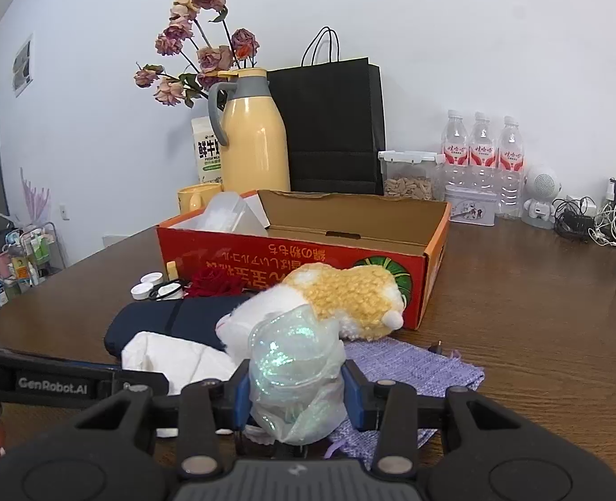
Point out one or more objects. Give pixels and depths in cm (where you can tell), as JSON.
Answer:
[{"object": "open red cardboard box", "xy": [298, 261]}, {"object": "purple cloth", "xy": [410, 364], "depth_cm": 19.9}, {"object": "clear plastic container", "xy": [231, 217]}, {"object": "crumpled clear plastic bag", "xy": [294, 369]}, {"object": "yellow jug", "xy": [254, 145], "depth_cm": 60.8}]

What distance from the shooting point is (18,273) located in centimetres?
146.6

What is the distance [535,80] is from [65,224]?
6.688 ft

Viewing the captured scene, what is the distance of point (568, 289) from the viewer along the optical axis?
0.33 m

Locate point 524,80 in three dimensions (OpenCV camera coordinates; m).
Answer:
(0.473, -0.392, 0.550)

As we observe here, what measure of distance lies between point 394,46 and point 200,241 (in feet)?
2.08

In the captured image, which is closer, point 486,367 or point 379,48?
point 486,367

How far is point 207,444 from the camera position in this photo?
5.9 centimetres

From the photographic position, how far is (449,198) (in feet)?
1.96

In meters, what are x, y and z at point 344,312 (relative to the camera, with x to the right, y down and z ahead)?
(0.026, 0.043, 0.227)

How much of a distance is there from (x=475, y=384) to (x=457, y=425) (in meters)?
0.12

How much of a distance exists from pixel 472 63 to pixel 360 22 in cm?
27.5

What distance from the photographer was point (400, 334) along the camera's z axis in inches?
10.79

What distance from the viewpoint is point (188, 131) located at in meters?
0.96

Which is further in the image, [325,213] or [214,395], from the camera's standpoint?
[325,213]

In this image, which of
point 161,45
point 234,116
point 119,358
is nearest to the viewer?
point 119,358

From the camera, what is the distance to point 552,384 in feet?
0.62

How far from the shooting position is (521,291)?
33.0 cm
